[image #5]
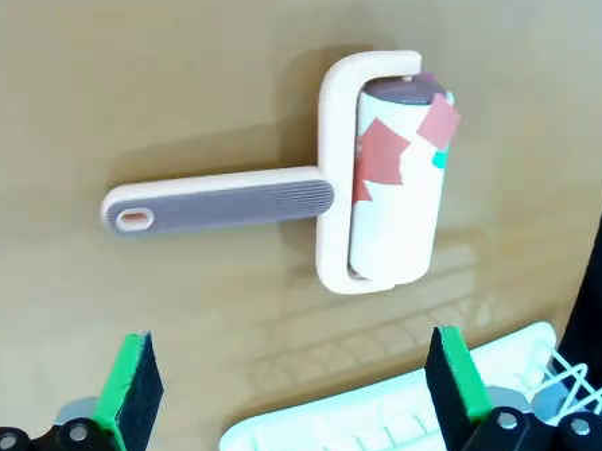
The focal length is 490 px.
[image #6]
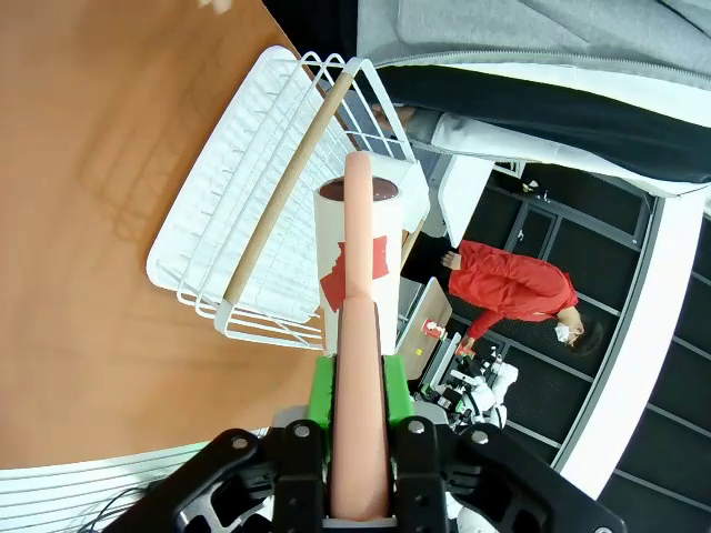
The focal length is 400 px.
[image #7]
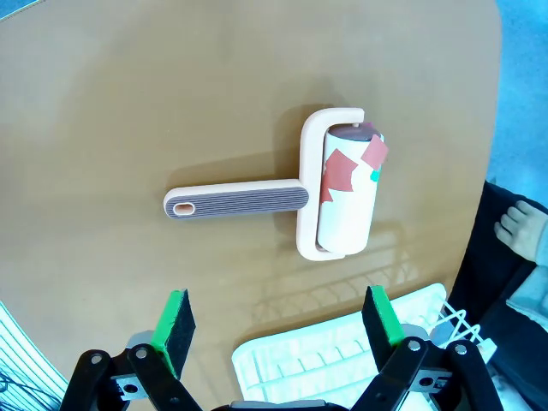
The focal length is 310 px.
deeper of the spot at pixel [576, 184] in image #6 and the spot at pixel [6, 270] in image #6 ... The spot at pixel [576, 184] in image #6
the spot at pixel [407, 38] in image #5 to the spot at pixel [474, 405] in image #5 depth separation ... 12.9 cm
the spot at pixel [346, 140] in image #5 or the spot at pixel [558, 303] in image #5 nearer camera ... The spot at pixel [346, 140] in image #5
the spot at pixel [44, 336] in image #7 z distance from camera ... 26.9 cm
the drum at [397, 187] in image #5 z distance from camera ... 22.6 cm
